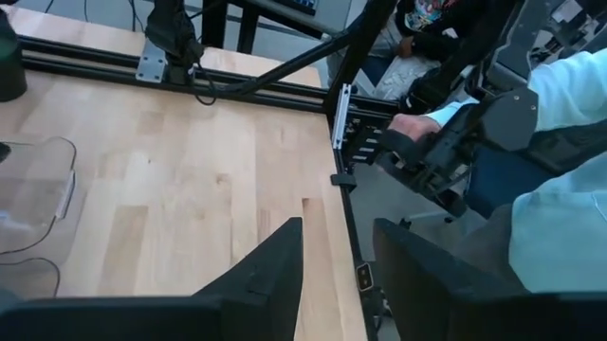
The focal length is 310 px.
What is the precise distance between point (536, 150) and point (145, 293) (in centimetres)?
171.4

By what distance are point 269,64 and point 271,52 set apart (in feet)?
4.569

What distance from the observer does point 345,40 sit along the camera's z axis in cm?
62.7

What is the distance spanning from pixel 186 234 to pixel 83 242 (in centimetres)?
14.7

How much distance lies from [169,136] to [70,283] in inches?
11.73

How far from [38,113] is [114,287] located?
361 millimetres

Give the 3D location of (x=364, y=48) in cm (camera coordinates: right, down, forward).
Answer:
(12.2, -26.0, 63.6)

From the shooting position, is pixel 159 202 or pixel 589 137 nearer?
pixel 159 202

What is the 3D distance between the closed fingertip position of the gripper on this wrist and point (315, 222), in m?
0.506

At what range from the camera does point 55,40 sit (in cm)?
64.6

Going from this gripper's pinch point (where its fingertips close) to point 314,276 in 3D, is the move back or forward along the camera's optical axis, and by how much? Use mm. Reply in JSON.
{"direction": "forward", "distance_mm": 438}

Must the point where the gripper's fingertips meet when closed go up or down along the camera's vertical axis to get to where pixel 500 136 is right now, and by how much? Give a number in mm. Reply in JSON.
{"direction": "up", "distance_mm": 57}

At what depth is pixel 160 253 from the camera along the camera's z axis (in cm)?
49.0

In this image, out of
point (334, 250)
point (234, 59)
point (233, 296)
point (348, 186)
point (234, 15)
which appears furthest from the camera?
point (234, 15)

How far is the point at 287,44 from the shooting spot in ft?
7.233

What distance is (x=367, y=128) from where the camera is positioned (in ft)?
2.754

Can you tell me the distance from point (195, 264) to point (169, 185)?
15.6 cm

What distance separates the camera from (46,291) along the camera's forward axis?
0.419 m

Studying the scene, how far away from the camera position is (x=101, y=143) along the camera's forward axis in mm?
559

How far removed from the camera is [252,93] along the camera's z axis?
719mm

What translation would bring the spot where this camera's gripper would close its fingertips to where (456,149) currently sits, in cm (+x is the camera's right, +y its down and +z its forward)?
(16.2, -4.7, 24.0)

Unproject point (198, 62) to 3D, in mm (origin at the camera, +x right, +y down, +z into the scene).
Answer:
(-241, -249, 688)

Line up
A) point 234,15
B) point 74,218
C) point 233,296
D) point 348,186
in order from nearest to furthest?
point 233,296 < point 74,218 < point 348,186 < point 234,15

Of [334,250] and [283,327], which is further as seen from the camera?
[334,250]

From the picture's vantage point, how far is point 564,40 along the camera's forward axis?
3.033 m

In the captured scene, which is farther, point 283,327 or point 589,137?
point 589,137

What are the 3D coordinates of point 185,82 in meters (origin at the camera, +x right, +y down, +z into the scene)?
(-0.265, -0.200, 0.672)
